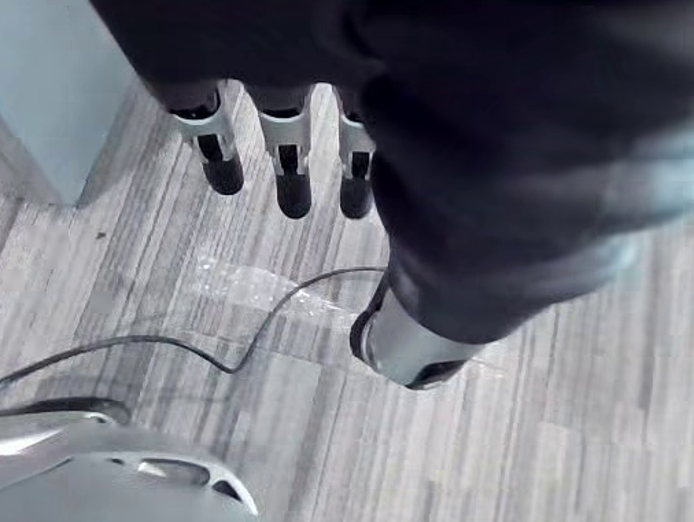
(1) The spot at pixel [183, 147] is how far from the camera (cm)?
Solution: Looks like 61.2 centimetres.
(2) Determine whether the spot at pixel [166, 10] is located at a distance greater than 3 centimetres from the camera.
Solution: yes
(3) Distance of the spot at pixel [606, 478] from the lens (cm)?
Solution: It's 86.4 centimetres away.
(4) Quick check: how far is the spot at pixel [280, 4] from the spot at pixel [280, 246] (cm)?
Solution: Best guess: 59.5 centimetres.
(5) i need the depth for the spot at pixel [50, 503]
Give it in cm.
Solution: I'd say 18.3 centimetres.
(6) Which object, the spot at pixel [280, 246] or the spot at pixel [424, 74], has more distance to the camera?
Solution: I'd go with the spot at pixel [280, 246].
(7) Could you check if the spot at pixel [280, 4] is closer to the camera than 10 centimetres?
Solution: yes
